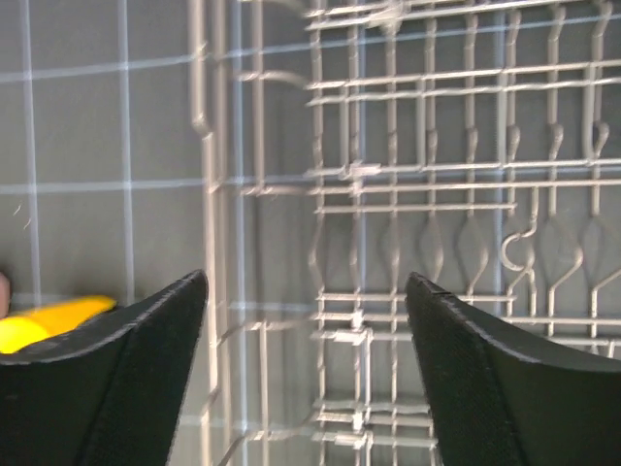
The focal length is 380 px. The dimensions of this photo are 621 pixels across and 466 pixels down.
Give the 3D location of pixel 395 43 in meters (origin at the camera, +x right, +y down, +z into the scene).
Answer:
(0.064, -0.146, 0.290)

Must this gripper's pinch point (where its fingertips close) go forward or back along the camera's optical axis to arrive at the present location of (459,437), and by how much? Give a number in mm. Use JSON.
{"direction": "back", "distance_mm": 54}

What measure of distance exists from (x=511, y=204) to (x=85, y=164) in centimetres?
36.8

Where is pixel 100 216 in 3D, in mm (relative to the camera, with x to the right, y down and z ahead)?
(-197, -15, 351)

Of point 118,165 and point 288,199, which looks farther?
point 118,165

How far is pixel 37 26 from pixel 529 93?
1.421ft

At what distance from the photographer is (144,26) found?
1.093ft

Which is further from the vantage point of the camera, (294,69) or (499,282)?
(294,69)

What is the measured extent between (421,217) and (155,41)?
0.275m

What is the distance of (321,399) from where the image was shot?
1.044 ft

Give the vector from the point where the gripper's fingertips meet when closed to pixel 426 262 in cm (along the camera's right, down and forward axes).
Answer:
(9.2, 0.5, 14.5)

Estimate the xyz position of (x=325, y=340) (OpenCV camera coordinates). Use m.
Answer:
(0.011, 0.090, 0.316)

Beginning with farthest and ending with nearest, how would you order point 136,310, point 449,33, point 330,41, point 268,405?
point 268,405, point 330,41, point 449,33, point 136,310

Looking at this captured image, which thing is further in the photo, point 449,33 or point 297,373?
point 297,373

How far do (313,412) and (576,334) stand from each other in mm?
212

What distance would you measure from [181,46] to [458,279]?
302mm

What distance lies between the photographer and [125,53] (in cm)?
33.8

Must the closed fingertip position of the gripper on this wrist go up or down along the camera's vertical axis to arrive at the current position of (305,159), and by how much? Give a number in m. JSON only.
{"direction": "up", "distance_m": 0.078}

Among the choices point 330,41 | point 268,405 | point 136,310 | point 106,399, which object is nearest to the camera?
point 106,399

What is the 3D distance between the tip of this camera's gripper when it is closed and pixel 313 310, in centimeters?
17.4

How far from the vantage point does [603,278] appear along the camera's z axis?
0.271m

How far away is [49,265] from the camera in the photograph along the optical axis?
364 millimetres

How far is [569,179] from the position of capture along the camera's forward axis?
0.270m

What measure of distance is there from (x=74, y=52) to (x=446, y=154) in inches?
13.58

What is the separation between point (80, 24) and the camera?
13.59 inches

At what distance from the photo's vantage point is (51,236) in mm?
362

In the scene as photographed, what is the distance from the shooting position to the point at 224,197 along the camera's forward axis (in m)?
0.327
